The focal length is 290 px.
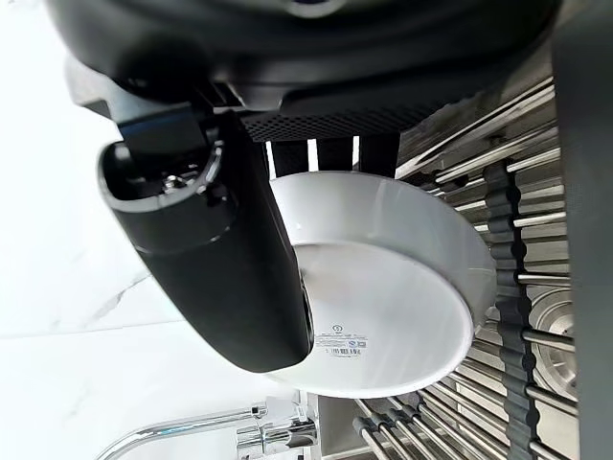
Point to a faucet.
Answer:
(278, 436)

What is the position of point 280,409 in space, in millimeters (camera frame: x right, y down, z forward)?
(-40, 277, 465)

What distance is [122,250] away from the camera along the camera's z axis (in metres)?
0.456

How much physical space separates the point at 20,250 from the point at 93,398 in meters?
0.250

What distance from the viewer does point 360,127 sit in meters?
0.074

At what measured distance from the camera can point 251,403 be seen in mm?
466

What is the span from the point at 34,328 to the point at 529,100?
615mm

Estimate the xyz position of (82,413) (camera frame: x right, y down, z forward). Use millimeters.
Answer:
(-342, 270, 439)

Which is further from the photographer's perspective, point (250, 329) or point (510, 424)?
point (510, 424)

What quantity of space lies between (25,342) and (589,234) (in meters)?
0.625

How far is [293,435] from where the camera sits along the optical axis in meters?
0.411

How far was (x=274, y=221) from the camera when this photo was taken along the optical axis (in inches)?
2.49

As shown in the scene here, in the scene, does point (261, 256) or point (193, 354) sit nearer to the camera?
point (261, 256)

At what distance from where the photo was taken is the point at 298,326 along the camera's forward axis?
3.11 inches

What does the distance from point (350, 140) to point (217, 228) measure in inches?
3.22

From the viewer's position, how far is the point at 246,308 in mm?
66

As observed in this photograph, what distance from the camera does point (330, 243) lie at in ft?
0.332
